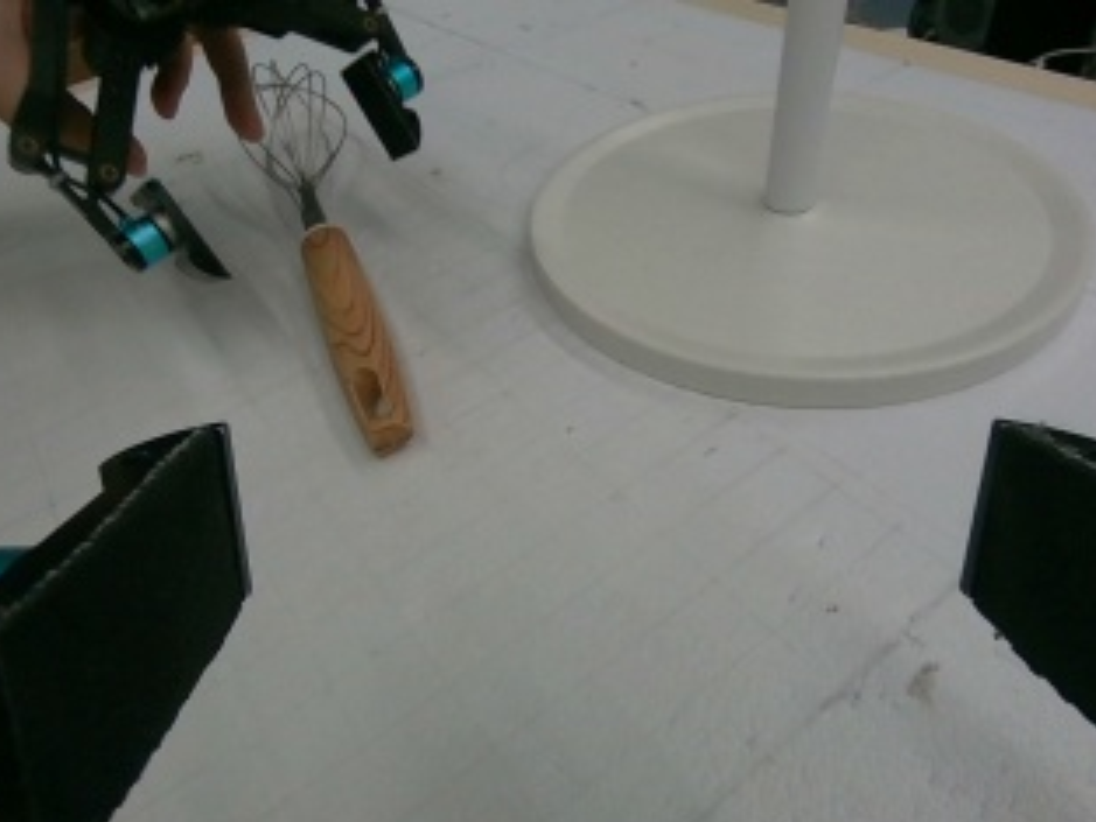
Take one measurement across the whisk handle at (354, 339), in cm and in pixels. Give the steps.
Actual size ≈ 1.9 cm
Endpoints: (331, 347), (385, 329)
Size in the image = √((385 − 331)² + (347 − 329)²) = 57 px
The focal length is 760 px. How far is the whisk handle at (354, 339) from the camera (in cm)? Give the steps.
Depth = focal length × actual size ÷ size in the image = 760 × 1.9 ÷ 57 = 25.3 cm
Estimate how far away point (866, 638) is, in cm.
18.0
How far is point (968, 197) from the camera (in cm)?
28.6
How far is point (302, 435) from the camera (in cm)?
25.5
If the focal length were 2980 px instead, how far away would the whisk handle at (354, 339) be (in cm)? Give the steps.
Depth = focal length × actual size ÷ size in the image = 2980 × 1.9 ÷ 57 = 99.3 cm
